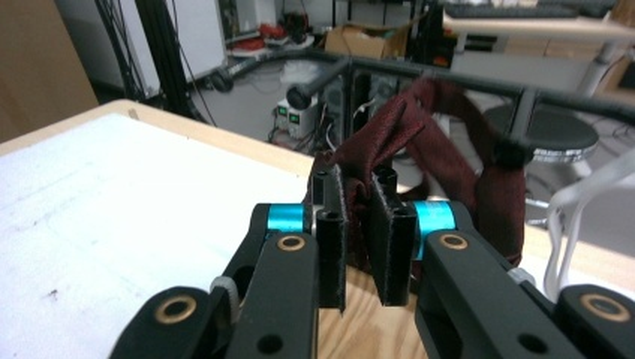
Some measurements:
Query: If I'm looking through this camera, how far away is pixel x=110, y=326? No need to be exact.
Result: Roughly 25 cm from the viewpoint.
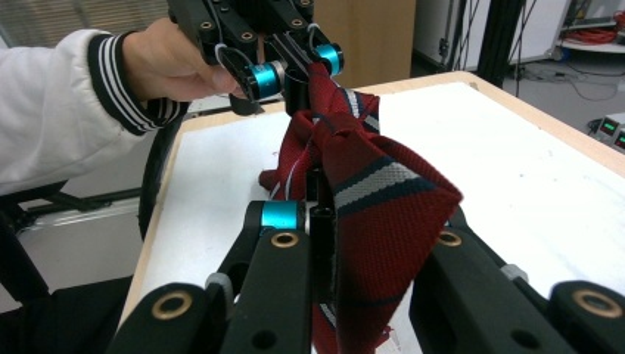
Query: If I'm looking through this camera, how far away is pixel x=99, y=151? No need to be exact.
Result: Roughly 29 cm from the viewpoint.
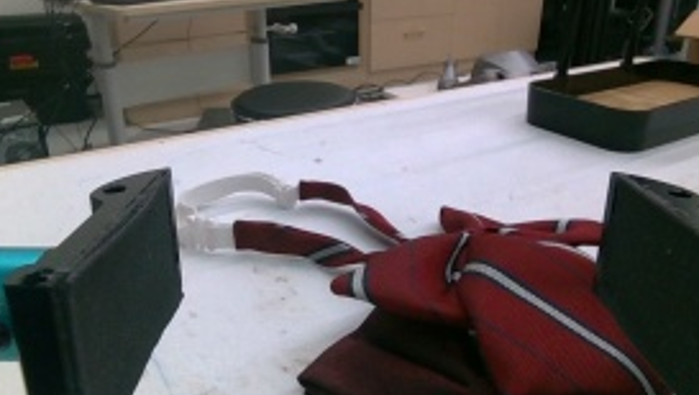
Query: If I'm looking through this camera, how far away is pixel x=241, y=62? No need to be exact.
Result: Roughly 205 cm from the viewpoint.
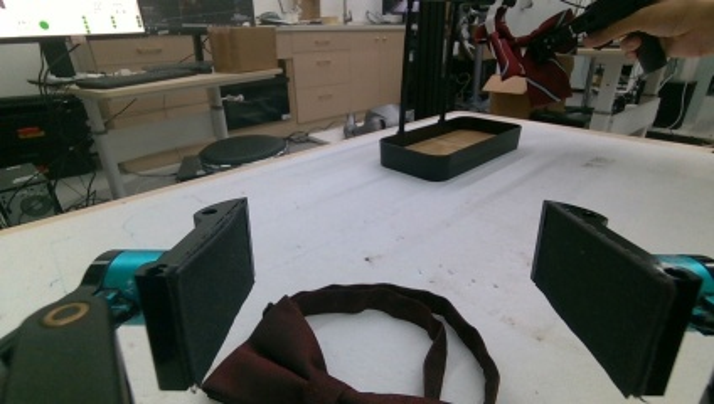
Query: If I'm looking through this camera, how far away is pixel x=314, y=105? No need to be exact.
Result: Roughly 299 cm from the viewpoint.
